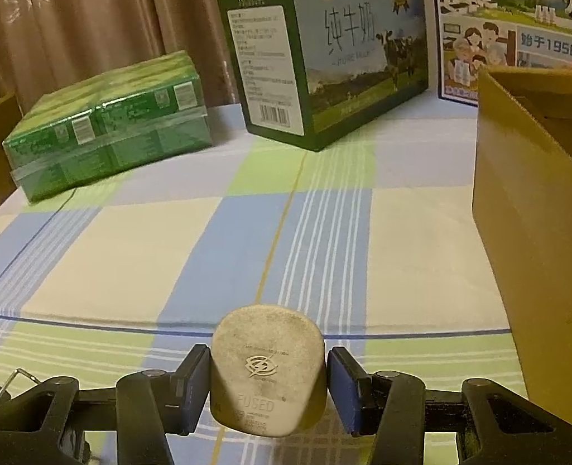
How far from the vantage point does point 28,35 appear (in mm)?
1346

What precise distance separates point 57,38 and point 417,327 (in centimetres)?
170.4

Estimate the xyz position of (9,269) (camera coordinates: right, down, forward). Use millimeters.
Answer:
(-294, 36, 374)

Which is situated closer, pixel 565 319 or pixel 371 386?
pixel 371 386

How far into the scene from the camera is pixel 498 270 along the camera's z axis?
0.860 feet

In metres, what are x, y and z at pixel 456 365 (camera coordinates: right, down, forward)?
(0.102, 0.077, 0.224)

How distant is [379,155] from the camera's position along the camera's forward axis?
445 mm

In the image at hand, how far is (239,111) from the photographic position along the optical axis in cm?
61.9

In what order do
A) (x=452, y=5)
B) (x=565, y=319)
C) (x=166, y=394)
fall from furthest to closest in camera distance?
(x=452, y=5)
(x=565, y=319)
(x=166, y=394)

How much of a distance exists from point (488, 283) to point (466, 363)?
7.3cm

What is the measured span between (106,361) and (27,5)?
5.610 ft

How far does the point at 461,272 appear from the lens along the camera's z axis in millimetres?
285

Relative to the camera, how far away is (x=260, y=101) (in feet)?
1.609

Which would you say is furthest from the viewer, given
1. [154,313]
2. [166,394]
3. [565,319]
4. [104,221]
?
[104,221]

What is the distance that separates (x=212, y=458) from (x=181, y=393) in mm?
131

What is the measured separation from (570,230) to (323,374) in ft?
0.381

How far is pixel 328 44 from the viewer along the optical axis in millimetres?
423

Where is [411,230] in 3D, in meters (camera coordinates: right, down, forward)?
(0.103, -0.002, 0.331)

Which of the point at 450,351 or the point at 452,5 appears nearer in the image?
the point at 450,351

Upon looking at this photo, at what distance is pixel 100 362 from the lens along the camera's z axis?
0.866ft

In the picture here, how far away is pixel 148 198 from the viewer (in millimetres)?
443

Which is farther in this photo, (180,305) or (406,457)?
(180,305)

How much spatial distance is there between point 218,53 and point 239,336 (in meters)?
1.416
